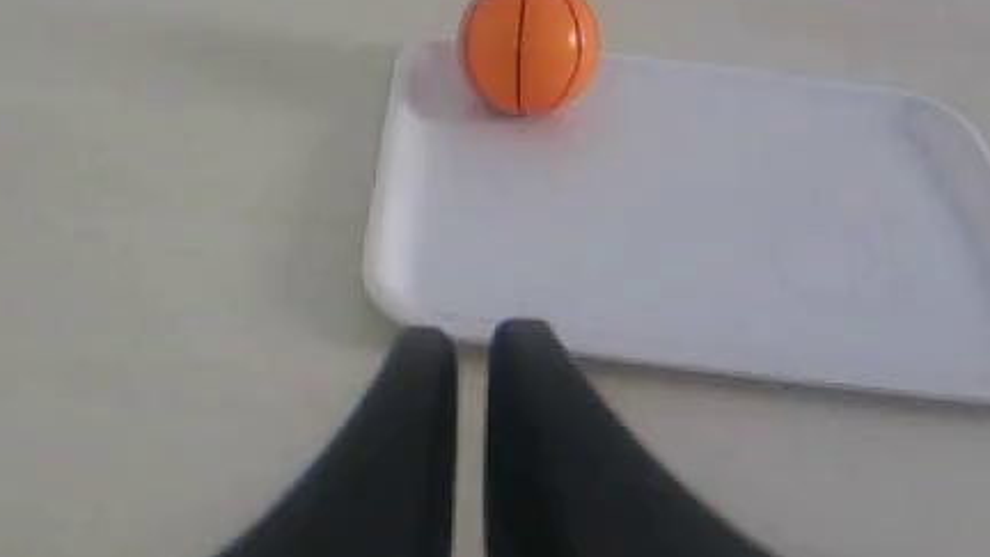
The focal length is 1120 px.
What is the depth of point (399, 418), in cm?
9.4
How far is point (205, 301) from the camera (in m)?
0.376
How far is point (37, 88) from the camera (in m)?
0.467
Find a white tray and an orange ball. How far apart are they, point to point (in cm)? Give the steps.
White tray: at (775, 250), depth ≈ 43.5 cm
Orange ball: at (528, 42), depth ≈ 45.3 cm
Gap in the image plane ≈ 12.5 cm
Depth gap = 45.3 − 43.5 = 1.8 cm
Straight-line distance = √(gap in the image plane² + depth gap²) = √(12.5² + 1.8²) = 12.6 cm
